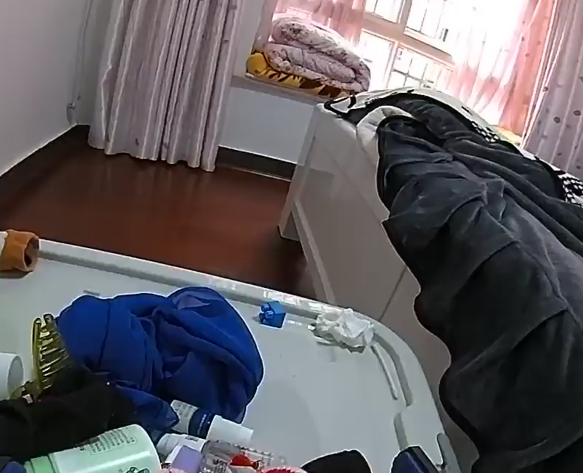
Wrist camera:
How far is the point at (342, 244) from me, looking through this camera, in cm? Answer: roughly 96.0cm
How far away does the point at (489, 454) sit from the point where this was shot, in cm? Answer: roughly 33.4cm
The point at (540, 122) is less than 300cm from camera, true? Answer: yes
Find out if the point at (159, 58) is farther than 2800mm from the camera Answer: no
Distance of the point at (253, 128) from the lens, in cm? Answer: roughly 208.5cm
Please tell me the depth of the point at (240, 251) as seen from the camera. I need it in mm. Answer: roughly 1408mm
